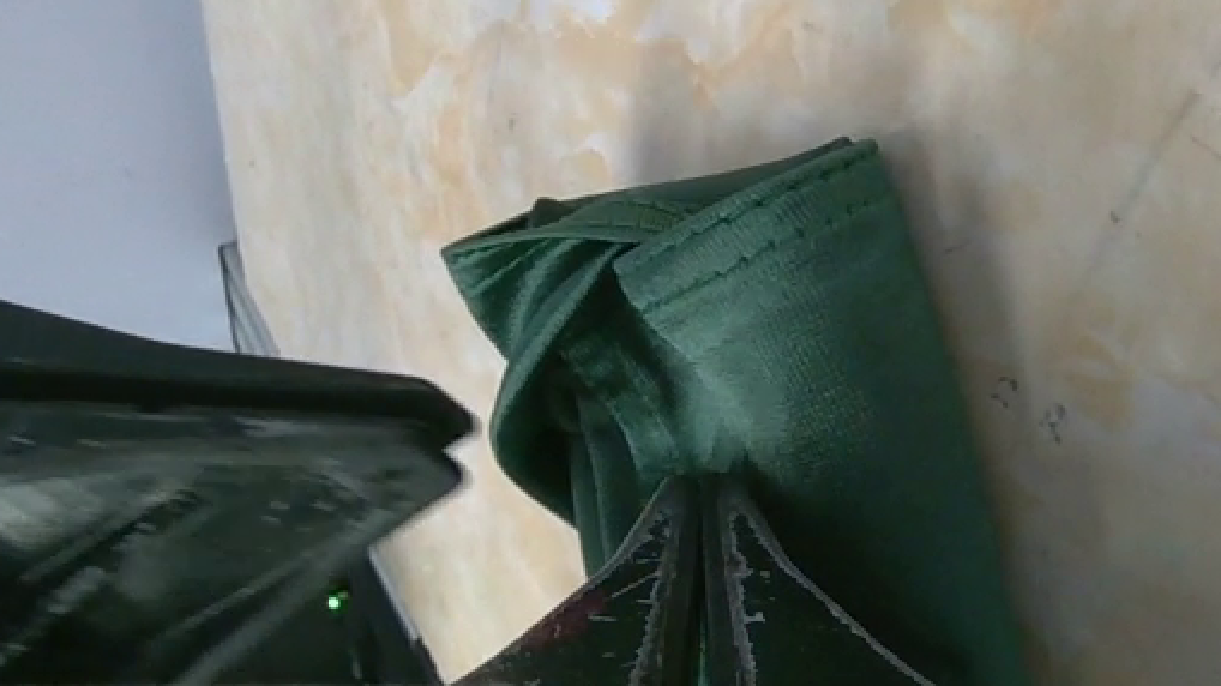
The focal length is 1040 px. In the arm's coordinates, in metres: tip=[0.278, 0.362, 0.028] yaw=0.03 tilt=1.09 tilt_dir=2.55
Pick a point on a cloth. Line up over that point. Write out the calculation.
Cloth: pixel (706, 315)
Going straight down, the gripper lands at: (783, 473)
Gap right in the image: about 0.014 m, ignoring height (the point only appears left of the landing spot because of the viewpoint)
Gap up in the image: about 0.033 m
Image right, in the arm's axes = (cos(yaw), sin(yaw)) = (cos(0.03), sin(0.03)) = (1.000, 0.030)
Image up, in the arm's axes = (-sin(yaw), cos(yaw)) = (-0.030, 1.000)
Move = gap right * image right + gap up * image up = 0.014 * (1.000, 0.030) + 0.033 * (-0.030, 1.000) = (0.013, 0.033) m
Target = tip + move = (0.278, 0.362) + (0.013, 0.033) = (0.291, 0.395) m
Length of the move = sqrt(0.013^2 + 0.033^2) = 0.035 m
Already lined up (within 0.02 m)? 0.035 >= 0.02, so no
